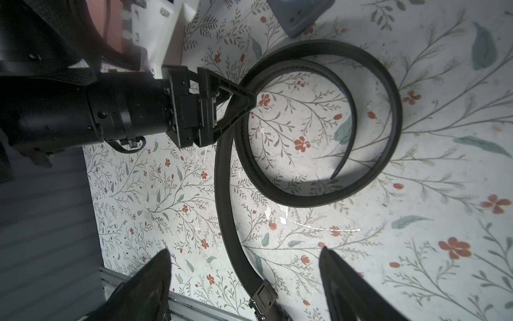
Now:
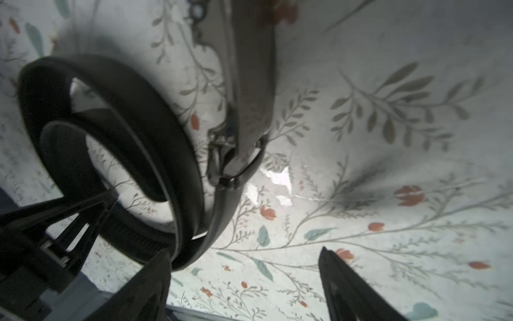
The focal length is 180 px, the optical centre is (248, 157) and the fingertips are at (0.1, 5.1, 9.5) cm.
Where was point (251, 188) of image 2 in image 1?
[268, 209]
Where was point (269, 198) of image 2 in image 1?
[276, 217]
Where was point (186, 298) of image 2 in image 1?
[189, 285]
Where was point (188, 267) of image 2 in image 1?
[206, 254]
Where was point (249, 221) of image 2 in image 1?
[261, 228]
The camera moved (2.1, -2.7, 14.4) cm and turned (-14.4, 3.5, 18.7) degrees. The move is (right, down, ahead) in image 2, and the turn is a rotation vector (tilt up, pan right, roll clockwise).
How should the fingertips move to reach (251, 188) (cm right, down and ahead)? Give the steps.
Match in image 1: (268, 209)
Lens distortion: small, but non-square pixels can throw off triangulation
Depth ≈ 13.3 cm
Right of the camera ≈ 0.2 cm
Down from the camera ≈ 2.1 cm
Offset = (right, down, depth) - fingertips = (0.2, 2.1, 13.3) - (0.1, 5.1, 9.5) = (0.1, -3.0, 3.8) cm
Is that point where the fingertips would close? no
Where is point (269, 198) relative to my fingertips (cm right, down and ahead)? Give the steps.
Match in image 1: (276, 217)
Lens distortion: small, but non-square pixels can throw off triangulation
Depth ≈ 13.1 cm
Right of the camera ≈ 1.5 cm
Down from the camera ≈ 2.8 cm
Offset = (right, down, depth) - fingertips = (1.5, 2.8, 13.1) - (0.1, 5.1, 9.5) = (1.4, -2.3, 3.6) cm
Is that point where the fingertips would close? no
